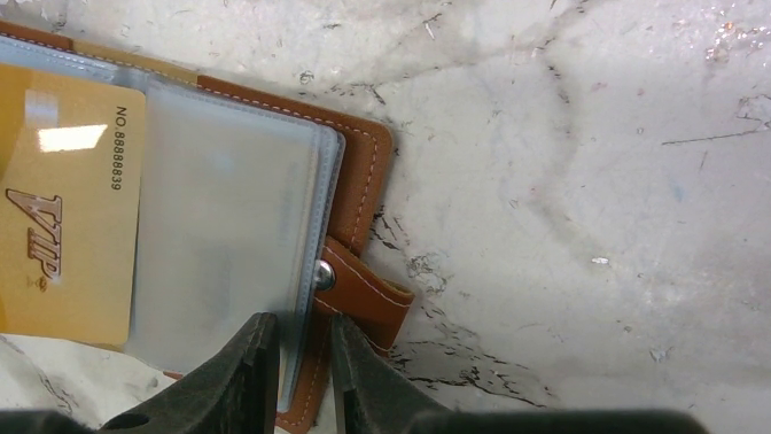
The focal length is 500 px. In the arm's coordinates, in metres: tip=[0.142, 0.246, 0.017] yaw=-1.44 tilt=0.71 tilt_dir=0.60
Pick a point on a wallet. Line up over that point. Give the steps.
Wallet: at (364, 296)
Where the gripper would land: (304, 325)
Gap right in the image: about 0.019 m
Gap up in the image: about 0.011 m
Image right, in the arm's axes = (cos(yaw), sin(yaw)) = (cos(-1.44), sin(-1.44)) = (0.130, -0.991)
Image up, in the arm's axes = (-sin(yaw), cos(yaw)) = (0.991, 0.130)
Move = gap right * image right + gap up * image up = 0.019 * (0.130, -0.991) + 0.011 * (0.991, 0.130) = (0.013, -0.017) m
New position = tip + move = (0.142, 0.246) + (0.013, -0.017) = (0.155, 0.229) m
Length of the move = sqrt(0.013^2 + (-0.017)^2) = 0.021 m
Lined up before the move (within 0.02 m)? 0.021 >= 0.02, so no
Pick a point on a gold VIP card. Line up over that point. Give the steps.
Gold VIP card: at (49, 128)
Where the gripper would land: (304, 325)
Gap right in the image: about -0.067 m
Gap up in the image: about 0.057 m
Image right, in the arm's axes = (cos(yaw), sin(yaw)) = (cos(-1.44), sin(-1.44)) = (0.130, -0.991)
Image up, in the arm's axes = (-sin(yaw), cos(yaw)) = (0.991, 0.130)
Move = gap right * image right + gap up * image up = -0.067 * (0.130, -0.991) + 0.057 * (0.991, 0.130) = (0.048, 0.074) m
New position = tip + move = (0.142, 0.246) + (0.048, 0.074) = (0.190, 0.320) m
Length of the move = sqrt(0.048^2 + 0.074^2) = 0.088 m
Lined up before the move (within 0.02 m)? 0.088 >= 0.02, so no
